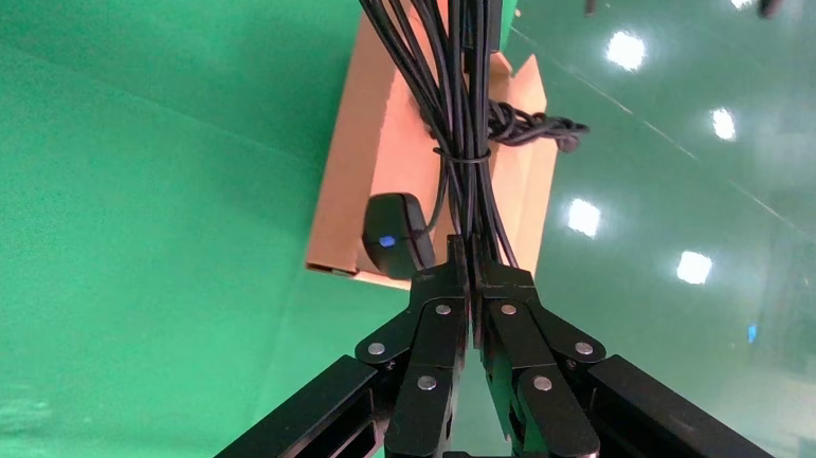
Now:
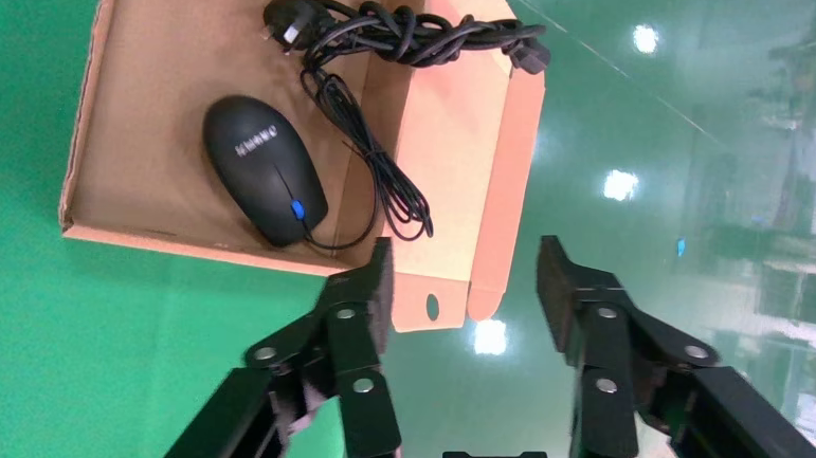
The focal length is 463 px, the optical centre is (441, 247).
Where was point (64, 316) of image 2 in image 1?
[229, 291]
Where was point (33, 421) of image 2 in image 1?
[199, 362]
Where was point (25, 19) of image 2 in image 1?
[243, 96]
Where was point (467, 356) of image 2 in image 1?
hidden
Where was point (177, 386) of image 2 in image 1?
[290, 357]
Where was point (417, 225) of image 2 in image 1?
hidden
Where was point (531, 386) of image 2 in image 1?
hidden
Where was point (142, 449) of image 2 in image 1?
[260, 400]
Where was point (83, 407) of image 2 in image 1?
[229, 359]
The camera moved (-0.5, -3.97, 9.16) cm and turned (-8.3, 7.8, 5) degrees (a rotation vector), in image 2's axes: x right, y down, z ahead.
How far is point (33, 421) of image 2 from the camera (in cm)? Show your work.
In image 1: (199, 362)
Lens distortion: small
Without the rotation = (199, 362) rotated by (8.3, -7.8, -5) degrees = (130, 324)
Parallax in x = 130 - 33 = 97 px
Pixels from centre = 130 - 441 = -311 px
Depth = (focal length · move right - pixels from centre · move ahead) / parallax = (463 · (-0.5) - (-311) · 9.16) / 97 = (-231.5 - (-2848.76)) / 97 = 2617.26 / 97 = 27.0 cm
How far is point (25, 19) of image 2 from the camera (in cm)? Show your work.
In image 1: (243, 96)
Lens distortion: small
Without the rotation = (243, 96) rotated by (8.3, -7.8, -5) degrees = (130, 26)
Parallax in x = 130 - 25 = 105 px
Pixels from centre = 130 - 441 = -311 px
Depth = (focal length · move right - pixels from centre · move ahead) / parallax = (463 · (-0.5) - (-311) · 9.16) / 105 = (-231.5 - (-2848.76)) / 105 = 2617.26 / 105 = 24.9 cm
